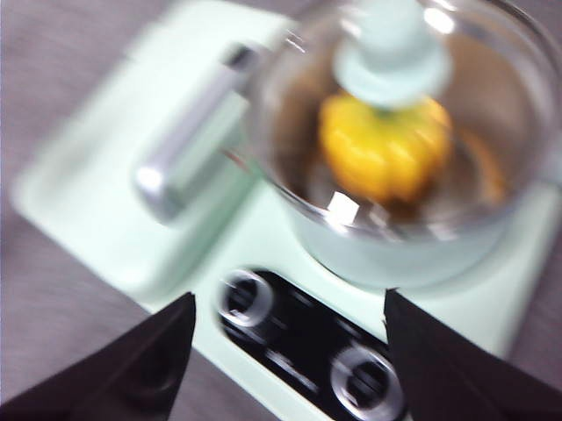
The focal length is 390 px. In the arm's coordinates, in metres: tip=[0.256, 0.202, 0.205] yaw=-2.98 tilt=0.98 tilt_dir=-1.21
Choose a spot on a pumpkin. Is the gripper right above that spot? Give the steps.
Pumpkin: pixel (385, 147)
Where the gripper would land: (344, 373)
Gap right in the image ≈ 0.039 m
Gap up in the image ≈ 0.118 m
Image right, in the arm's axes = (cos(yaw), sin(yaw)) = (cos(-2.98), sin(-2.98)) = (-0.987, -0.161)
Image up, in the arm's axes = (-sin(yaw), cos(yaw)) = (0.161, -0.987)
Move = gap right * image right + gap up * image up = 0.039 * (-0.987, -0.161) + 0.118 * (0.161, -0.987) = (-0.019, -0.123) m
Target = tip + move = (0.256, 0.202) + (-0.019, -0.123) = (0.237, 0.079) m
Distance to move = sqrt((-0.019)^2 + (-0.123)^2) = 0.124 m
Lined up (within 0.02 m)? 0.124 >= 0.02, so no
